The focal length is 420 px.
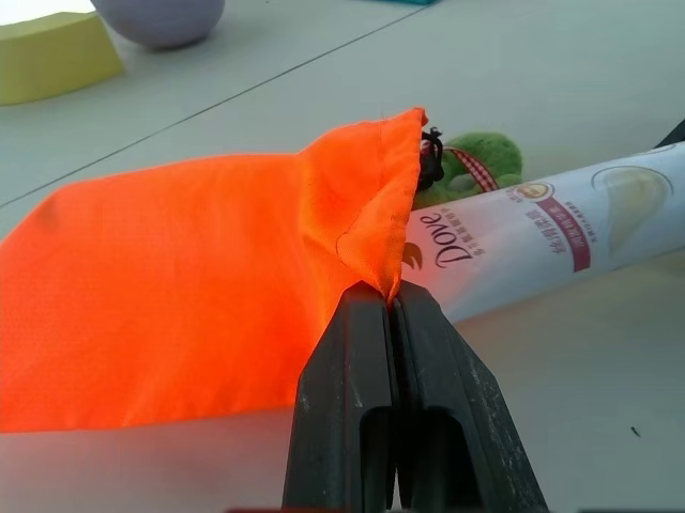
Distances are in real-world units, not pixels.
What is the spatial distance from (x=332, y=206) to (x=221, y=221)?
0.054m

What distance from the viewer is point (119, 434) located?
0.477 feet

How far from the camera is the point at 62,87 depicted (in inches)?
15.10

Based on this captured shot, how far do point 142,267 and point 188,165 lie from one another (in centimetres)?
5.5

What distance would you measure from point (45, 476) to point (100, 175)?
0.195 metres

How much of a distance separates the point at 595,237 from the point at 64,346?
0.192m

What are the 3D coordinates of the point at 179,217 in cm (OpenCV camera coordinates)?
(-6.3, -1.6, 16.3)

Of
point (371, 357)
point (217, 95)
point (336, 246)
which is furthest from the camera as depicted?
point (217, 95)

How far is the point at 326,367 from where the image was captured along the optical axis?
69 mm

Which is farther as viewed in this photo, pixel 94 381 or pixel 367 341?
pixel 94 381

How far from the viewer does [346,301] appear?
3.28 inches

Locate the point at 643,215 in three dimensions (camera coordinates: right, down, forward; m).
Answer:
(0.109, -0.016, 0.152)

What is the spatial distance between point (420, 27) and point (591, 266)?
0.358 meters

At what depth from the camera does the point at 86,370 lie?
146mm

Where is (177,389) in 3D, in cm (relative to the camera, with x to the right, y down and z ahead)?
(-5.6, 4.4, 14.1)

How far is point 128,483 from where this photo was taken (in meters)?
0.135

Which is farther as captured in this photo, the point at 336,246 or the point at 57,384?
the point at 57,384

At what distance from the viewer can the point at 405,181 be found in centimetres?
11.7

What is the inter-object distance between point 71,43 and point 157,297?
1.129 feet

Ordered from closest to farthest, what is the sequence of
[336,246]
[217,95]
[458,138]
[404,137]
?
[336,246] < [404,137] < [458,138] < [217,95]

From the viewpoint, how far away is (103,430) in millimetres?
147

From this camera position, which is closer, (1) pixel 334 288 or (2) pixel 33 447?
(1) pixel 334 288

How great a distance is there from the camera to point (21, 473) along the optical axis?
141 mm
